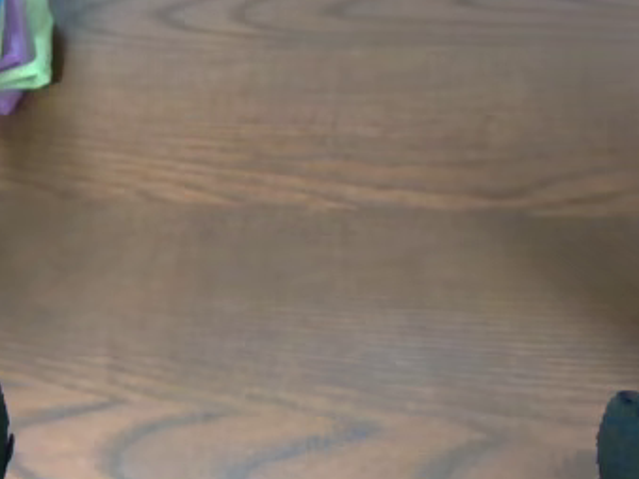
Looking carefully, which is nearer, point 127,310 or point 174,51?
point 127,310

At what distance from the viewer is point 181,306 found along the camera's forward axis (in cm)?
50.8

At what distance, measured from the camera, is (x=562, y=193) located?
0.509m

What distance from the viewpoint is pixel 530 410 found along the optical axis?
1.430 feet

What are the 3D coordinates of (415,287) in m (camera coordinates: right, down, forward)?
(0.075, 0.037, 0.489)

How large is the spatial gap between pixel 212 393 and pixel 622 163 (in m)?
0.384

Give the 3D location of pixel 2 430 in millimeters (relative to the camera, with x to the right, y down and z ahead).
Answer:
(-50, 30, 96)

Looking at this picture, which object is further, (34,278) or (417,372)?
(34,278)

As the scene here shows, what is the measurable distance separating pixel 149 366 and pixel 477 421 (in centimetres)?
25.2

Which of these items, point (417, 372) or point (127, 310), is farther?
point (127, 310)

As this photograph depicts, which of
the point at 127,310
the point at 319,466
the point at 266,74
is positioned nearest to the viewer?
the point at 319,466

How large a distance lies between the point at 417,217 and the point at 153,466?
0.928 ft

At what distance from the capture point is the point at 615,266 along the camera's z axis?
18.68 inches

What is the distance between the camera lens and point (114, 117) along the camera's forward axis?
61.8cm

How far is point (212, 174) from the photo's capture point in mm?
568

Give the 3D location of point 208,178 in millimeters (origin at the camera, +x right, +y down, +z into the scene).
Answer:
(-104, -57, 566)

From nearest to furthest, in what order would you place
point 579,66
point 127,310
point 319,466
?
1. point 319,466
2. point 127,310
3. point 579,66

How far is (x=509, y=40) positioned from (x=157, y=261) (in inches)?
15.58

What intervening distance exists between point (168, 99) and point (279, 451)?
366mm

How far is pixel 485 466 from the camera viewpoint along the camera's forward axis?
1.387 ft

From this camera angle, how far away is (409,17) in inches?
24.64

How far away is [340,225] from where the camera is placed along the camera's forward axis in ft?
1.720

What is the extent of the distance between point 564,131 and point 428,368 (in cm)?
24.6
